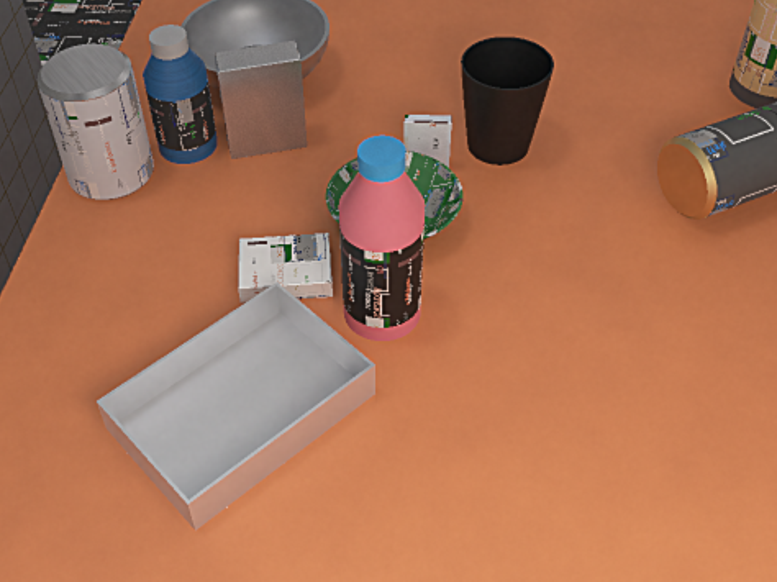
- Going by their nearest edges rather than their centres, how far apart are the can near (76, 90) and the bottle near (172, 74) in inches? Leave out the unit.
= 0.4
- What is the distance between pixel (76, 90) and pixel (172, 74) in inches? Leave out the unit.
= 3.3
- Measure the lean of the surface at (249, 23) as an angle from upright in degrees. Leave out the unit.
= 40
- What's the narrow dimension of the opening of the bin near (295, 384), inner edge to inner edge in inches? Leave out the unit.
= 3.9
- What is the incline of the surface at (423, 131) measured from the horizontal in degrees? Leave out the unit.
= 89
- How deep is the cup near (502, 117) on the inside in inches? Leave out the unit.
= 3.2
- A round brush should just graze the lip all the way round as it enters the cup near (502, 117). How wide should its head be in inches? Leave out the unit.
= 2.7
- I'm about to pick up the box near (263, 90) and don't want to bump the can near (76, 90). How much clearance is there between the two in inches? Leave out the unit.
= 2.6
